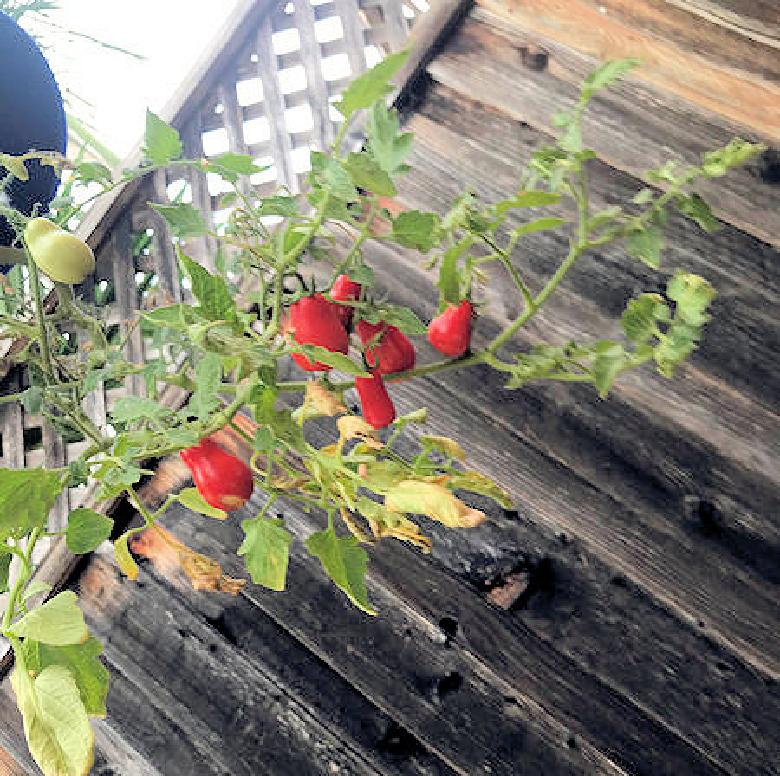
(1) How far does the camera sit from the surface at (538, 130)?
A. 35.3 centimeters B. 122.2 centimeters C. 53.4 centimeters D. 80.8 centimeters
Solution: B
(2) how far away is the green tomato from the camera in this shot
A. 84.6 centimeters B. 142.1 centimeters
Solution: A
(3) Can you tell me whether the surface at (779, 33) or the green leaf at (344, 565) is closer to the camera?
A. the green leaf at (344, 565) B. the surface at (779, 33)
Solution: A
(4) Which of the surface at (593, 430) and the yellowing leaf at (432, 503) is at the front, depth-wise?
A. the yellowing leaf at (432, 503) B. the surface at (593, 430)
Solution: A
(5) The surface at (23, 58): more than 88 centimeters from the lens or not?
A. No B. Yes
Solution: B
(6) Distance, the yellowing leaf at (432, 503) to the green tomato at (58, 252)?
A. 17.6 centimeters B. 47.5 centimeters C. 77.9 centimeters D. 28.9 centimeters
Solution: D
